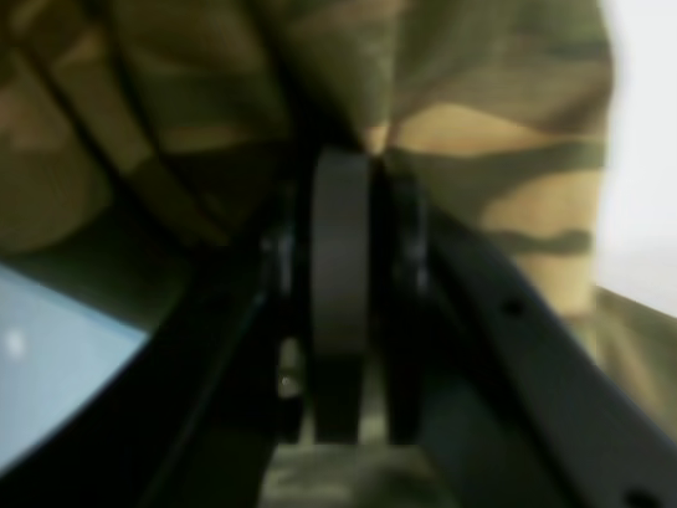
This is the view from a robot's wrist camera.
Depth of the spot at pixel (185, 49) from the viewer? It's 4.7 in away.
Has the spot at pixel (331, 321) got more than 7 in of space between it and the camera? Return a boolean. false
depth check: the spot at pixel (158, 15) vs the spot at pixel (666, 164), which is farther The spot at pixel (666, 164) is further.
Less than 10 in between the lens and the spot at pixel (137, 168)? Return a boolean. true
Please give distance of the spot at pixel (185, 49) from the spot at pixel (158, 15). Roughly 0.3 in.
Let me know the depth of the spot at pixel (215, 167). It's about 4.8 in away.
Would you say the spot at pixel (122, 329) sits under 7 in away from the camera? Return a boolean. true
